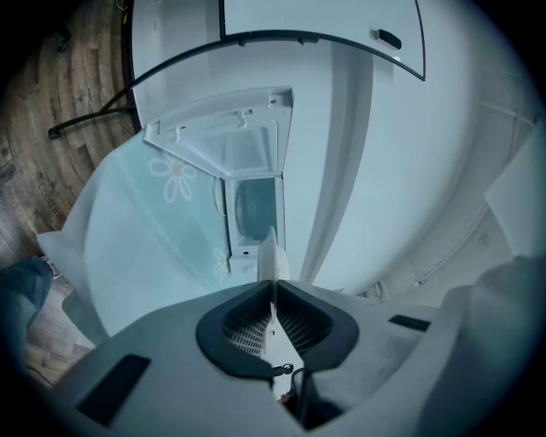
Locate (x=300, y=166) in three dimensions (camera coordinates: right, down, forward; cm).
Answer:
(18.7, -34.7, 82.4)

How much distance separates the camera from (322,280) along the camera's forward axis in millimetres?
1751

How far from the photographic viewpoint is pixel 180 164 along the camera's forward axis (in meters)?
0.260

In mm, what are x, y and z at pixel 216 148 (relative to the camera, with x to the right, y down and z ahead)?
(-127, -158, 254)

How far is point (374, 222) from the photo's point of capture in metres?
0.984

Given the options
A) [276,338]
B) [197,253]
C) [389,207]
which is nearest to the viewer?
[197,253]

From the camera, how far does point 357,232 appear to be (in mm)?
1064

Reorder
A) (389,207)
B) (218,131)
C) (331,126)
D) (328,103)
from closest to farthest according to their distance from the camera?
(218,131), (328,103), (331,126), (389,207)

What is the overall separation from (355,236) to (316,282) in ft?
3.559

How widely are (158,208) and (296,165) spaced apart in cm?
79.7

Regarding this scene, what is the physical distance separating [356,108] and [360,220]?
822 mm

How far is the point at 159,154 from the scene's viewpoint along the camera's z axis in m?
0.192

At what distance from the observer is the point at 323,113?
1.949 ft

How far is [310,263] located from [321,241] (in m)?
0.476

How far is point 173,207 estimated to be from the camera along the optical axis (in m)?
0.246

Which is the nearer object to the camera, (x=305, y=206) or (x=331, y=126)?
(x=331, y=126)

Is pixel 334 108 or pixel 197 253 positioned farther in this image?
pixel 334 108

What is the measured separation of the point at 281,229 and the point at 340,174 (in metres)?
0.678

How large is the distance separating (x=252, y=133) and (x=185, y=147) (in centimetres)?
13.7

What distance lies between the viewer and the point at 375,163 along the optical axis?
0.639 metres

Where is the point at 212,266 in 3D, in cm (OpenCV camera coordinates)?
(-20.8, 16.8, 40.7)

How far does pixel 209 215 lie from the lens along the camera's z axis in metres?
0.412

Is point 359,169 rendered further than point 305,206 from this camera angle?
No
